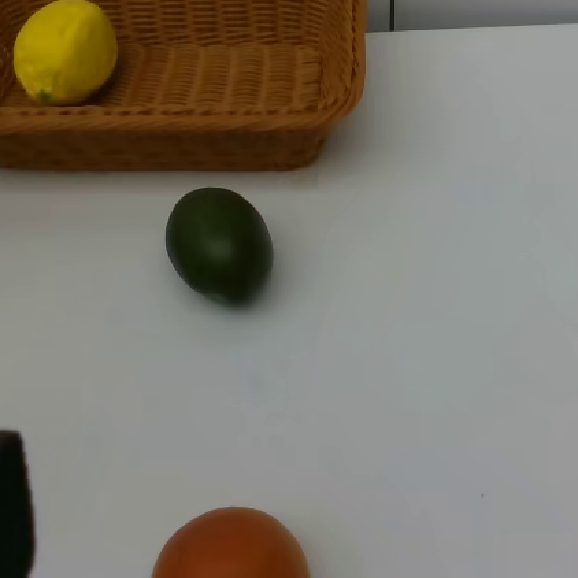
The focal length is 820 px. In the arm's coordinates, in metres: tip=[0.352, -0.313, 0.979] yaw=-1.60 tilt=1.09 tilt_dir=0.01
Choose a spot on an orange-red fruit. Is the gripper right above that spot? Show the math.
Orange-red fruit: at (232, 549)
Where the gripper would land: below the picture
Error right in the picture ≈ -0.054 m
Error up in the picture ≈ 0.069 m
Picture right, in the arm's axes = (cos(yaw), sin(yaw)) = (cos(-1.60), sin(-1.60)) = (-0.029, -1.000)
Picture up, in the arm's axes = (-sin(yaw), cos(yaw)) = (1.000, -0.029)
Move = error right × picture right + error up × picture up = -0.054 × (-0.029, -1.000) + 0.069 × (1.000, -0.029) = (0.071, 0.052) m
New position = tip + move = (0.352, -0.313) + (0.071, 0.052) = (0.423, -0.261) m
Distance to move = √(0.071² + 0.052²) = 0.088 m
Lined up (within 0.02 m)? 0.088 ≥ 0.02, so no
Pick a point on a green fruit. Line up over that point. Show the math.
Green fruit: at (219, 243)
Where the gripper would land: below the picture
Error right in the picture ≈ -0.073 m
Error up in the picture ≈ 0.246 m
Picture right, in the arm's axes = (cos(yaw), sin(yaw)) = (cos(-1.60), sin(-1.60)) = (-0.029, -1.000)
Picture up, in the arm's axes = (-sin(yaw), cos(yaw)) = (1.000, -0.029)
Move = error right × picture right + error up × picture up = -0.073 × (-0.029, -1.000) + 0.246 × (1.000, -0.029) = (0.248, 0.066) m
New position = tip + move = (0.352, -0.313) + (0.248, 0.066) = (0.600, -0.247) m
Distance to move = √(0.248² + 0.066²) = 0.257 m
Lined up already (within 0.02 m)? 0.257 ≥ 0.02, so no
